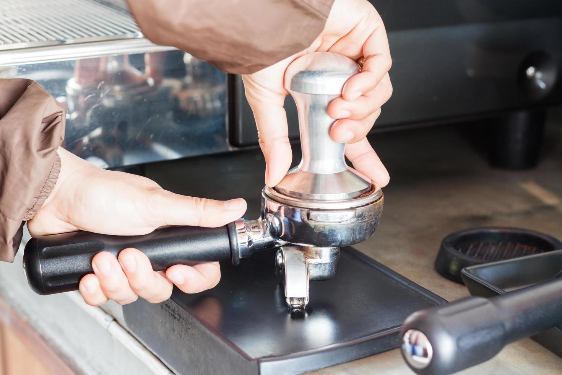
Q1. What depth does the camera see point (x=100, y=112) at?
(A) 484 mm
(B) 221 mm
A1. (A) 484 mm

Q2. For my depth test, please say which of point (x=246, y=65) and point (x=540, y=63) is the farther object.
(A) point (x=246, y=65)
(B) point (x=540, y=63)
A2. (B) point (x=540, y=63)

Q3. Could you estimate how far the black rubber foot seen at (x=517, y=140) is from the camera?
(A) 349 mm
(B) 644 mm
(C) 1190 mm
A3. (B) 644 mm

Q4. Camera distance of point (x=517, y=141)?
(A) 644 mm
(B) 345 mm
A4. (A) 644 mm

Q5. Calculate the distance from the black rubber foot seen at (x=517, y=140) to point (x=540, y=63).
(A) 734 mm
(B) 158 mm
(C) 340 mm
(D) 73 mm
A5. (D) 73 mm

